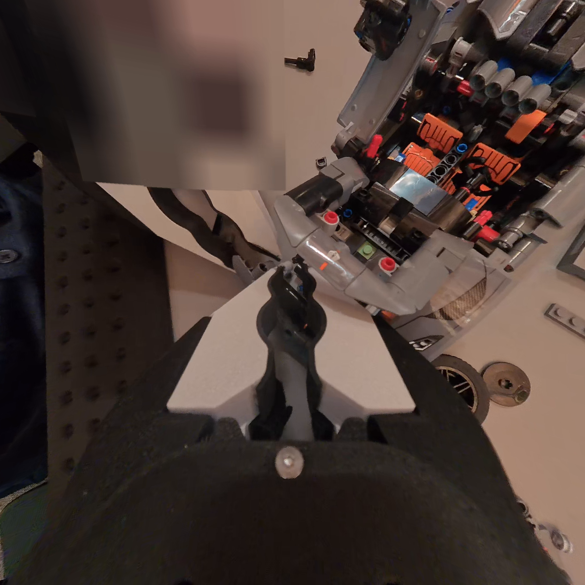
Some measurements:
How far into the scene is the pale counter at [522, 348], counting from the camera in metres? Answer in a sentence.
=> I'd say 0.143 m.
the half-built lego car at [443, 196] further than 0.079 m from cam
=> yes
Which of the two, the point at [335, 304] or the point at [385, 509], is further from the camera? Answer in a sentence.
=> I think the point at [335, 304].
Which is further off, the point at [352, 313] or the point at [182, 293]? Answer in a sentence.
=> The point at [182, 293] is further.
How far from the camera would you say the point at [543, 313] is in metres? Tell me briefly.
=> About 0.144 m from the camera.
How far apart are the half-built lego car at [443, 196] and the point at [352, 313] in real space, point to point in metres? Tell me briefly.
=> Close to 0.083 m.
